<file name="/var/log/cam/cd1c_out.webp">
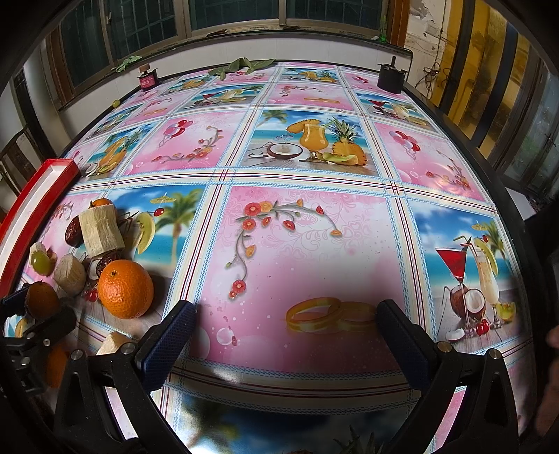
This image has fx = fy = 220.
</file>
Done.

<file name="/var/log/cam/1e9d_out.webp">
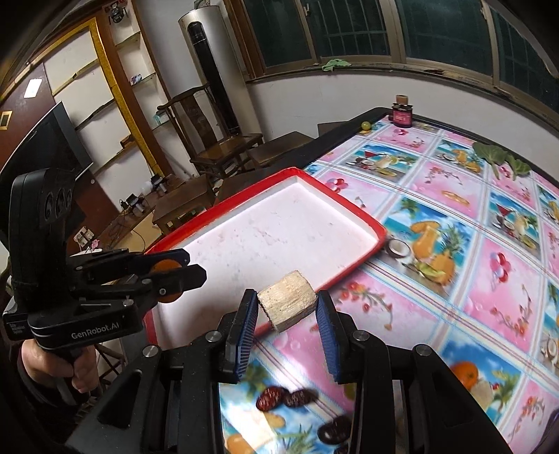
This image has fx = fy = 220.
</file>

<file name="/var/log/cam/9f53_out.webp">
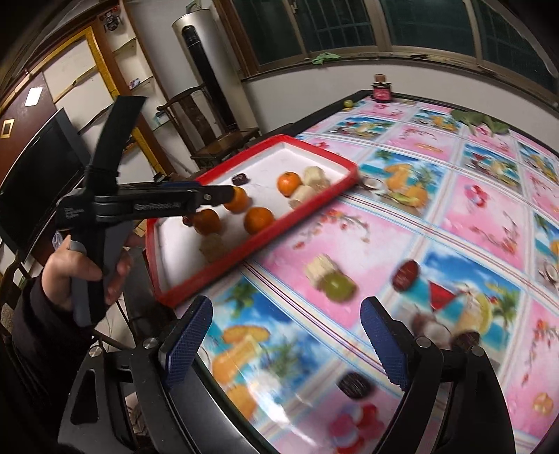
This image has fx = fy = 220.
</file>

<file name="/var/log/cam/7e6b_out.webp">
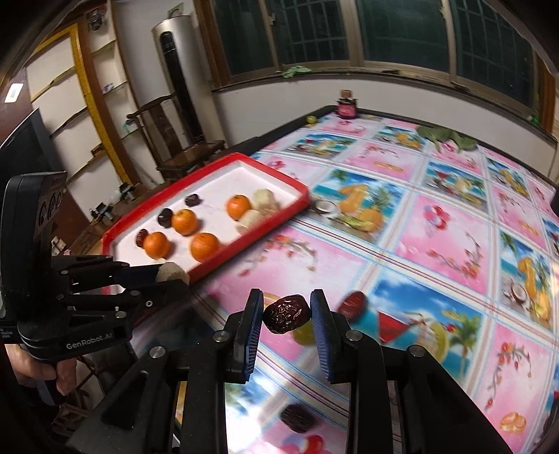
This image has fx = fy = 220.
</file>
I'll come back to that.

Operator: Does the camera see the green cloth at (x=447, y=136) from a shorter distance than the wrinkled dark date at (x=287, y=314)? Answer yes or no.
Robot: no
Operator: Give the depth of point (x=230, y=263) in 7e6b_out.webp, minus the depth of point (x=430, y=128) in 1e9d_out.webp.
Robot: -19.2 centimeters
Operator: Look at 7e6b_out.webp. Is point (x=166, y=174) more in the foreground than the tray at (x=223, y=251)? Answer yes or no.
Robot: no
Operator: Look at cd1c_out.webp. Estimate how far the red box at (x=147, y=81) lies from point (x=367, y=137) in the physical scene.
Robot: about 63.8 centimeters
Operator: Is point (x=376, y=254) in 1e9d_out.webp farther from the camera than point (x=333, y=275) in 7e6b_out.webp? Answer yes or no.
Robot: yes
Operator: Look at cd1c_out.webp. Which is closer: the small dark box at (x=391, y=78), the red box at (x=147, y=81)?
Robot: the small dark box
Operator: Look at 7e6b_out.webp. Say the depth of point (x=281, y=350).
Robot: about 16.5 centimeters
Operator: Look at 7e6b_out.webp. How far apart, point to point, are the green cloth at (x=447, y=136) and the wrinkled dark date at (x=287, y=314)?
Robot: about 57.0 centimeters
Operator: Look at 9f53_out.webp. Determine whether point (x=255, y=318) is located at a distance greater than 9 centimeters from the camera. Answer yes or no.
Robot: yes
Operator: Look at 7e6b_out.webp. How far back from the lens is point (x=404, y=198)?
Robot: about 26.9 centimeters
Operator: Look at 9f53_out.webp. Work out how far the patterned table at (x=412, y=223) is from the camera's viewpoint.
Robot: about 21.1 centimeters
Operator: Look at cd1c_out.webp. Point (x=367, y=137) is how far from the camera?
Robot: about 21.3 centimeters
